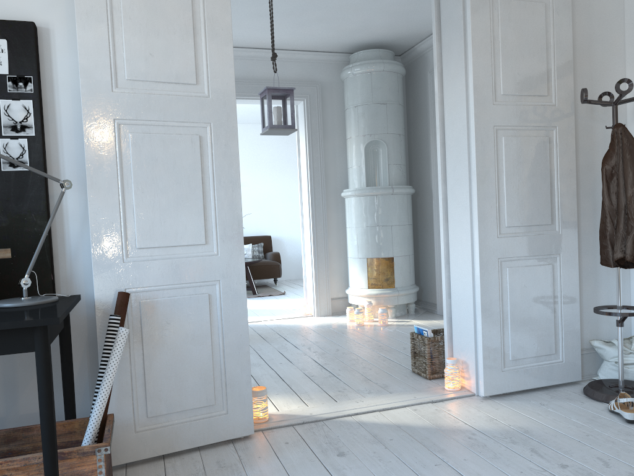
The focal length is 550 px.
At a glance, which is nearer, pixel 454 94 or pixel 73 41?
pixel 73 41

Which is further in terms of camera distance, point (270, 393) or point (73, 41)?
point (270, 393)

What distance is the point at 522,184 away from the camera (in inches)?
119

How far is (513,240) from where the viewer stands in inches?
119

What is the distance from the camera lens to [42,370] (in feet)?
5.65

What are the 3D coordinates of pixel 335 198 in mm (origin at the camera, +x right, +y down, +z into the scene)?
(200, -547, 6003)

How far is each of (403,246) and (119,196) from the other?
3.69m

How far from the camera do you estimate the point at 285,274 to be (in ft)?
32.7

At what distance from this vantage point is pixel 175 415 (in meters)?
2.45

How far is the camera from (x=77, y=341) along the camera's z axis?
2435mm

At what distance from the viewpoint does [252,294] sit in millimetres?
8087

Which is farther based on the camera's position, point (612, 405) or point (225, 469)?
point (612, 405)

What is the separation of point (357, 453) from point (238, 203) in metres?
1.24

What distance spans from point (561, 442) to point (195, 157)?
205cm

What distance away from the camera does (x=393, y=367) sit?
3760 millimetres

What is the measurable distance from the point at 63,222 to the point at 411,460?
1811mm

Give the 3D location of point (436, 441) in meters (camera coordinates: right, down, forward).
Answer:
(0.54, 0.87, 2.48)

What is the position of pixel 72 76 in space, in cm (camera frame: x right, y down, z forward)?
(-107, -75, 240)

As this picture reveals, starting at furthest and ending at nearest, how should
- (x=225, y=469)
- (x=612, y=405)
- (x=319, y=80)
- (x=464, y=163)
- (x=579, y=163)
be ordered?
(x=319, y=80) > (x=579, y=163) > (x=464, y=163) > (x=612, y=405) > (x=225, y=469)

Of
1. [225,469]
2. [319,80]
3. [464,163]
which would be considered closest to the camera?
[225,469]

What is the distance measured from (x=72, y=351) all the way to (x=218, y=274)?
720 mm

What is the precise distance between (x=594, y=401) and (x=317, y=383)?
157 cm

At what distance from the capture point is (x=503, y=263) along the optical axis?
3.02 meters
